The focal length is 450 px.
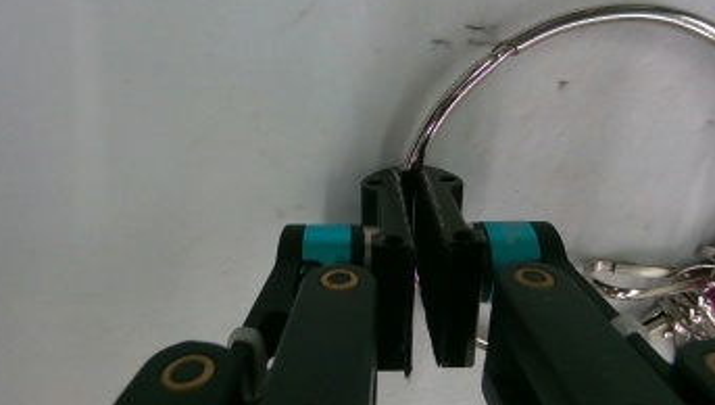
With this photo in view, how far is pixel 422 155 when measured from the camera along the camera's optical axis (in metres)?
0.105

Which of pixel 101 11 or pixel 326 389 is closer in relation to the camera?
pixel 326 389

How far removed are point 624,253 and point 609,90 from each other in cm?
4.2

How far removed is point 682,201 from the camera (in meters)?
0.110

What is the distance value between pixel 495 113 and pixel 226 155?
0.206 ft

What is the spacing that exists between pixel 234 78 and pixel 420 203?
0.050m

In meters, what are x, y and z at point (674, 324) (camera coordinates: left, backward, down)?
(-0.082, -0.116, 0.031)

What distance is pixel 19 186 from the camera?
0.349 ft

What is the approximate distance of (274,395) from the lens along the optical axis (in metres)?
0.048

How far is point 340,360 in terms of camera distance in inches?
2.09

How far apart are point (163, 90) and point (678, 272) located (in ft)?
0.437

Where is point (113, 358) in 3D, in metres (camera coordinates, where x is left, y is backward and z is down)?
(0.065, -0.121, 0.041)

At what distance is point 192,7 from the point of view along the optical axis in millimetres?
95

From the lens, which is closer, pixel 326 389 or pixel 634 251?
pixel 326 389

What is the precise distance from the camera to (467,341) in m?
0.077

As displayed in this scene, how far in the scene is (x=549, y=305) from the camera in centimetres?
6.1

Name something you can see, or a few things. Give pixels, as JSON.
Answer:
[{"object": "large steel ring", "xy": [636, 55]}]

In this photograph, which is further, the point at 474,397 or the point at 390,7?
the point at 474,397
